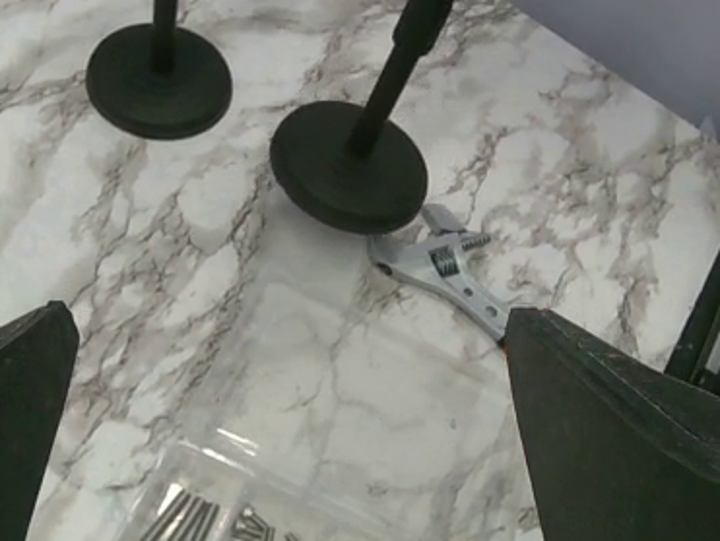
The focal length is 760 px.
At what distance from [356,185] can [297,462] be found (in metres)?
0.176

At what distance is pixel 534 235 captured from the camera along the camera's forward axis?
1.978 feet

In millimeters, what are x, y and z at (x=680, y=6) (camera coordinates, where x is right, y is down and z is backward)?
(297, -245, -703)

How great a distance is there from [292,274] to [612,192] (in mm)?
297

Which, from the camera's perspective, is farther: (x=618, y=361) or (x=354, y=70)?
(x=354, y=70)

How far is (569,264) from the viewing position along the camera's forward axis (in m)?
0.598

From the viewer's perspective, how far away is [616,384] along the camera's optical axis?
0.339 ft

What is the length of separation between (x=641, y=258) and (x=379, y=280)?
228mm

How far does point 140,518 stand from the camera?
0.419 m

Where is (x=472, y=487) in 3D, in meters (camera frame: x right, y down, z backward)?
(0.070, 0.135, -0.485)

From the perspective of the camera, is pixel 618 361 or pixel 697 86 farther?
pixel 697 86

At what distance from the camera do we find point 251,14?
643mm

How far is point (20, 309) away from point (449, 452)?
283 millimetres

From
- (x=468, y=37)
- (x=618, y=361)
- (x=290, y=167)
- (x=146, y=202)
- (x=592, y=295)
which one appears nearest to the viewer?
(x=618, y=361)

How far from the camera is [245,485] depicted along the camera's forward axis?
1.458ft

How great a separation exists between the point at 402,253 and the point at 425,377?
90 mm

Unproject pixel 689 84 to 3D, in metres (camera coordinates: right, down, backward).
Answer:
(0.324, -0.183, -0.749)

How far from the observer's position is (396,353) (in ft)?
1.697

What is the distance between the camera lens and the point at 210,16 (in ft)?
2.063

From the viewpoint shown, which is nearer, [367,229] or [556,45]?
[367,229]

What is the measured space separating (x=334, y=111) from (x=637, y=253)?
28.0 centimetres

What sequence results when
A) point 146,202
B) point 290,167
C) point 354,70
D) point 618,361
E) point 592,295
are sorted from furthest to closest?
point 354,70 > point 592,295 > point 146,202 > point 290,167 > point 618,361

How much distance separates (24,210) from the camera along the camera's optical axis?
0.494 meters
